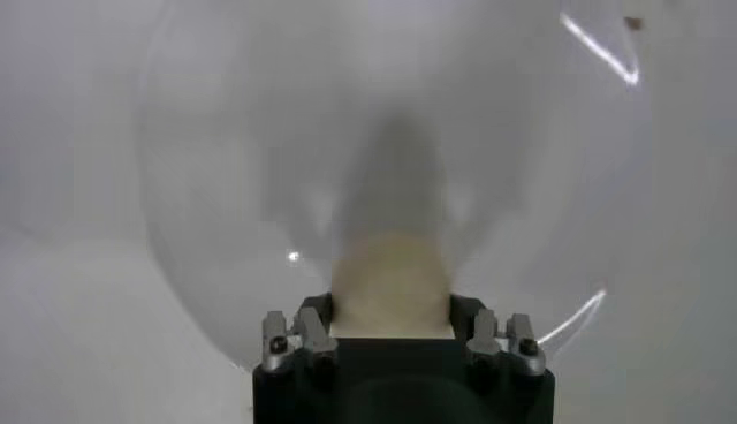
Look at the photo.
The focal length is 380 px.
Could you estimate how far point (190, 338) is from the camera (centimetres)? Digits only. 25.4
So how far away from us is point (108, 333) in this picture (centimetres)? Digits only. 25.0
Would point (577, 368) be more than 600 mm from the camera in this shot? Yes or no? No
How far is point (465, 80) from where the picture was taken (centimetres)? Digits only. 24.8
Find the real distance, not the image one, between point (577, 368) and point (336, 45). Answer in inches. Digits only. 11.2
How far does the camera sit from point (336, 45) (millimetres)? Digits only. 238
